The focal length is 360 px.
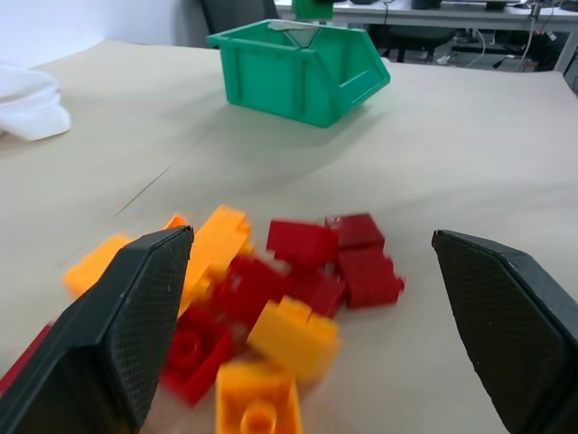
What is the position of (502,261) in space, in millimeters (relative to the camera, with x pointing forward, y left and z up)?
(74, -45, -9)

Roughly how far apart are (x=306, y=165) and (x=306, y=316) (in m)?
0.216

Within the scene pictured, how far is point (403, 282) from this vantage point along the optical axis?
20.6cm

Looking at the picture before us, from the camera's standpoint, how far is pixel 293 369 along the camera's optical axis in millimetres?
157

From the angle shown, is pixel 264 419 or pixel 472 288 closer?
pixel 472 288

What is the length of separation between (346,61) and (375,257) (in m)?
0.361

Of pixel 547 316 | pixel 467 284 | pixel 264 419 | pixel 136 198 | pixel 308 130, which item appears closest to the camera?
pixel 547 316

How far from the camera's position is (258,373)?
15.7 centimetres

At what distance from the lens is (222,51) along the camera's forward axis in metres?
0.423

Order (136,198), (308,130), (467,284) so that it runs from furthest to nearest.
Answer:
(308,130), (136,198), (467,284)

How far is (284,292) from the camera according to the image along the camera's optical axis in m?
0.193

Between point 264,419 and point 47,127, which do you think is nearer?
point 264,419

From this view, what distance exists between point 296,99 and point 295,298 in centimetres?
28.5

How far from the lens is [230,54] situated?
1.376 feet

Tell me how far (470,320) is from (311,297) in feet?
0.375

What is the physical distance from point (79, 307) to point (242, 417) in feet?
0.359

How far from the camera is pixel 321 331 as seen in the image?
6.36 inches

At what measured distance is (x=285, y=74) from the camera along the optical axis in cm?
39.7

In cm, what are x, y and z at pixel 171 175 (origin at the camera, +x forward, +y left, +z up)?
(34.1, 11.3, 4.1)

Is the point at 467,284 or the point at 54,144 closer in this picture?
the point at 467,284

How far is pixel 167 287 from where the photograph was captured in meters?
0.081

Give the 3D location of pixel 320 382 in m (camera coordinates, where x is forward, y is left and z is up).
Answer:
(0.177, -0.016, -0.082)

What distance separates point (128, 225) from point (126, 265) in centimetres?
23.1
